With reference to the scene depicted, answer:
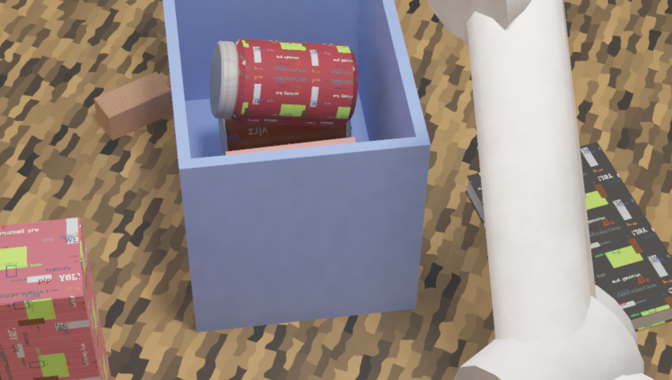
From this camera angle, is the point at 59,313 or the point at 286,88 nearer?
the point at 59,313

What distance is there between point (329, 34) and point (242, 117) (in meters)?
0.209

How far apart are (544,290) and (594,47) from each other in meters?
0.704

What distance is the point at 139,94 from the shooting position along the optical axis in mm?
1427

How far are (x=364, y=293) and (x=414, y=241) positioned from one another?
3.07 inches

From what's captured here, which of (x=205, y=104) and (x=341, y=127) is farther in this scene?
(x=205, y=104)

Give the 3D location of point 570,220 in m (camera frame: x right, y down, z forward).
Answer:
(0.146, 0.019, 0.885)

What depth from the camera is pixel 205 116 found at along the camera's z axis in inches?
57.13

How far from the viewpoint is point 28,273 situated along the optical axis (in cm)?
104.7

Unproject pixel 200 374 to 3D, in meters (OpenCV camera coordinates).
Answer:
(-0.119, 0.162, 1.249)

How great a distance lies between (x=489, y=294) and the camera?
131.0 centimetres

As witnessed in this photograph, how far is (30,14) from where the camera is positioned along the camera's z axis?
1.554 meters

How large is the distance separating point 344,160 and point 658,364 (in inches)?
14.01

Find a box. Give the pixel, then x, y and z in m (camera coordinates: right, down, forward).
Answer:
(134, 105), at (-0.201, -0.084, 1.417)

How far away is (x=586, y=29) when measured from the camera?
60.94 inches

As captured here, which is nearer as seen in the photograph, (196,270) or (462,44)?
(196,270)

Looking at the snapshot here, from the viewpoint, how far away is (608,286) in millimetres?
1289

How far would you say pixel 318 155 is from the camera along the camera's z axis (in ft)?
3.687
